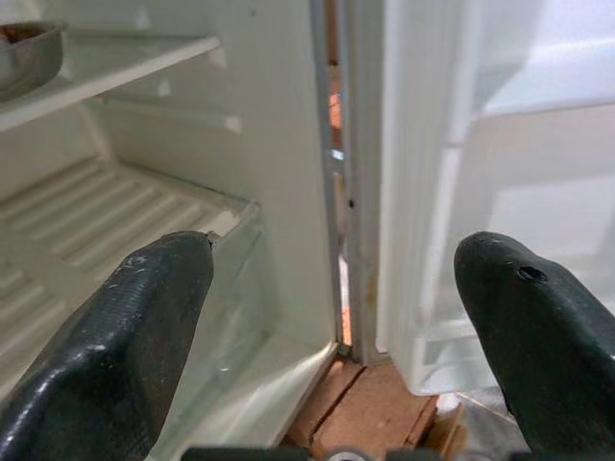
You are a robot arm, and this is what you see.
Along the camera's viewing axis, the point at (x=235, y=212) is 43 centimetres out.
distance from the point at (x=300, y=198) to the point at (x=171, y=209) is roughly 14 centimetres
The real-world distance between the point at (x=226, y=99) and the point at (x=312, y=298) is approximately 27 centimetres.
